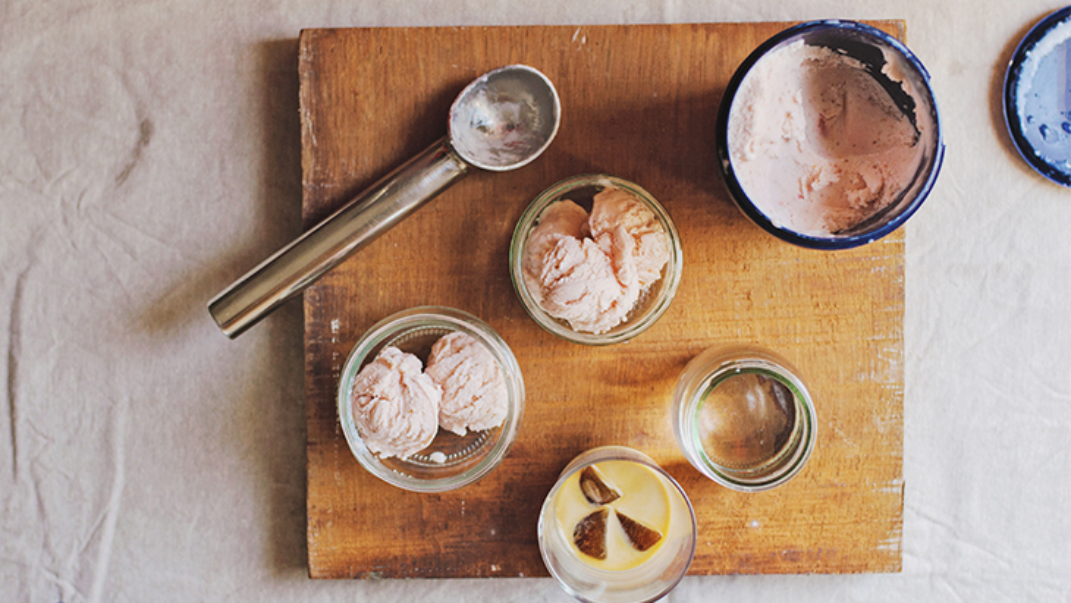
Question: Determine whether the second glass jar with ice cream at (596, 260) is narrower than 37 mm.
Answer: no

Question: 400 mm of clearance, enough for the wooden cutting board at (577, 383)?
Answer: yes

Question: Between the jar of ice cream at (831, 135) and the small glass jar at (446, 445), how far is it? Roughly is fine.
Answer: 212 mm

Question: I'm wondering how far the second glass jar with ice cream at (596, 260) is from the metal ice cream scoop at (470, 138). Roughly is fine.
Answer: 78 mm

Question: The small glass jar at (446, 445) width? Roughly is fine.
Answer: 81 mm

